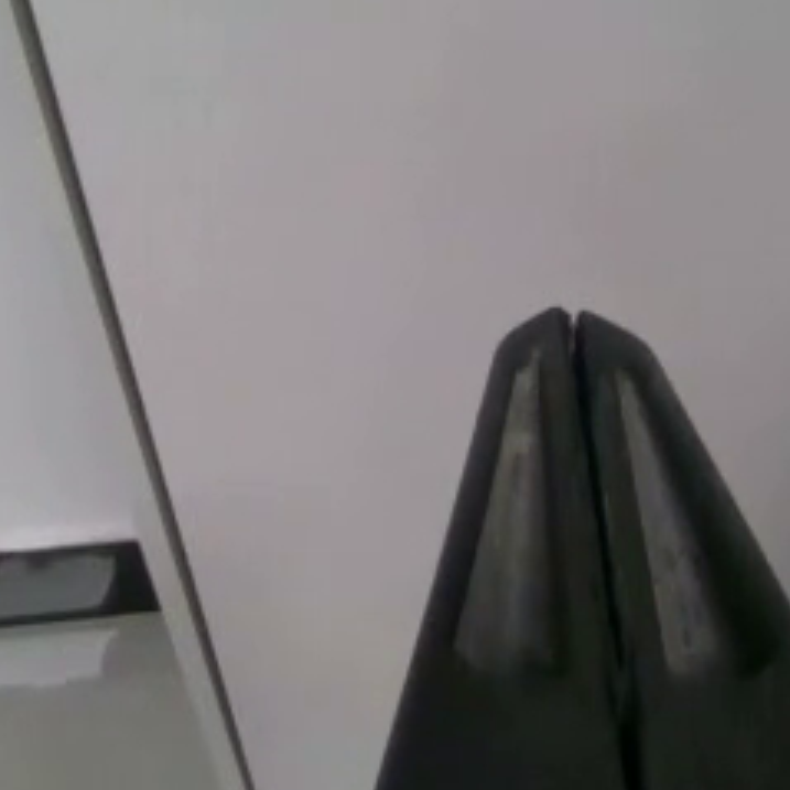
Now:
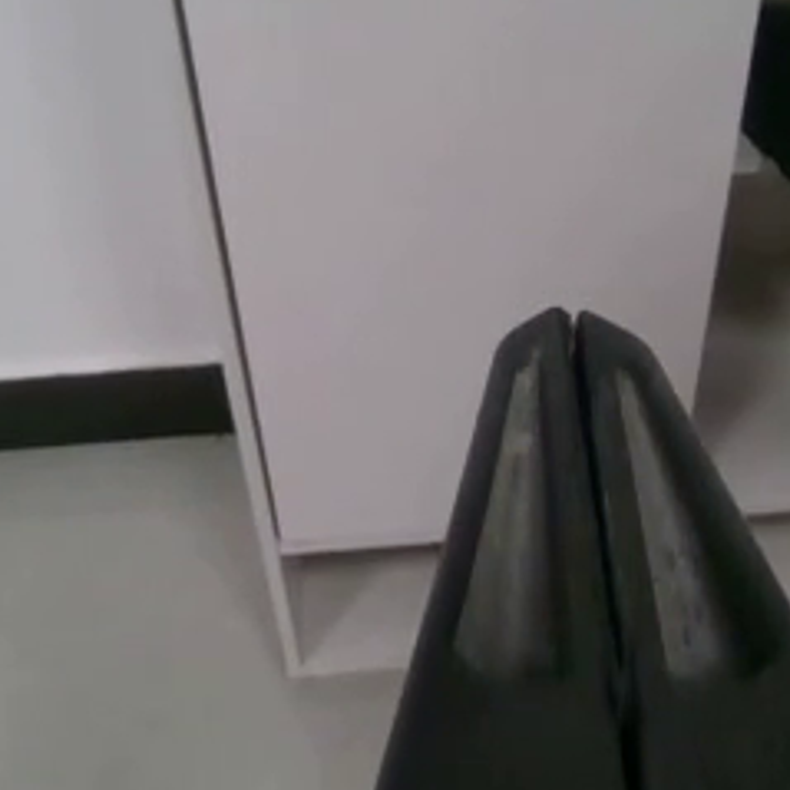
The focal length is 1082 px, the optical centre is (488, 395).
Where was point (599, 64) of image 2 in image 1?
[750, 316]
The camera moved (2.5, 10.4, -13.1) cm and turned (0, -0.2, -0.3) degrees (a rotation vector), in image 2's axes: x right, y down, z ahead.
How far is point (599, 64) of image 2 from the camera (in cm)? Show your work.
Match in image 1: (750, 316)
Lens distortion: small
Without the rotation = (750, 316) rotated by (0, 0.2, 0.3) degrees = (754, 317)
Parallax in y = 317 - 64 = 253 px
Pixels from centre = 317 - 395 = -78 px
Depth = (focal length * move down - pixels from centre * move ahead) / parallax = (1082 * 10.4 - (-78) * (-13.1)) / 253 = (11252.8 - 1021.8) / 253 = 10231 / 253 = 40.4 cm
